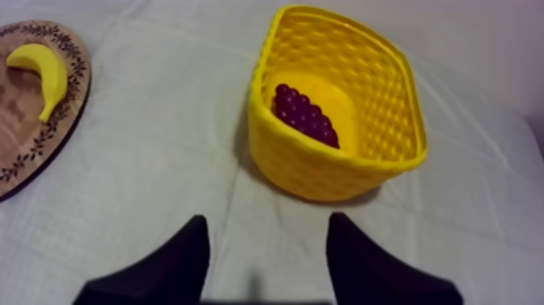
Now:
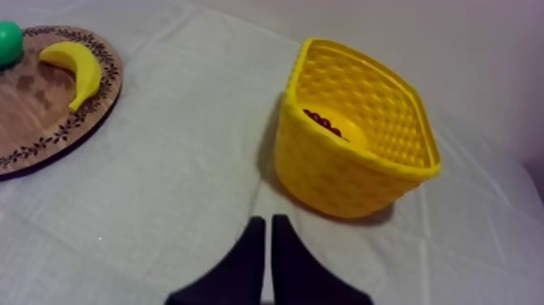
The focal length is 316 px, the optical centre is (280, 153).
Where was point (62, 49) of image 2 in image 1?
[25, 53]
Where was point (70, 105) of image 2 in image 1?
[40, 117]
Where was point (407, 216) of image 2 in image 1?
[395, 190]
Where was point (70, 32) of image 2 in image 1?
[34, 27]
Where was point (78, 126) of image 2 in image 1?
[51, 138]
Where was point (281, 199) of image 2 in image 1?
[259, 187]
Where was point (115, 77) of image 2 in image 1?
[82, 73]
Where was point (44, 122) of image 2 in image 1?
[20, 136]
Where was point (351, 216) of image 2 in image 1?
[333, 200]
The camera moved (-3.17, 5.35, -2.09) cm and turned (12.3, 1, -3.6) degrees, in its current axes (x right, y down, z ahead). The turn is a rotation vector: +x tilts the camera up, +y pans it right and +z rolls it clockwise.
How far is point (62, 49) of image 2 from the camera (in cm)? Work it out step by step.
Match in image 1: (25, 53)
Lens distortion: too large to triangulate
Estimated depth: about 31.8 cm
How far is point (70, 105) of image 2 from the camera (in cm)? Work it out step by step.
Match in image 1: (40, 117)
Lens distortion: too large to triangulate
Estimated depth: about 29.0 cm
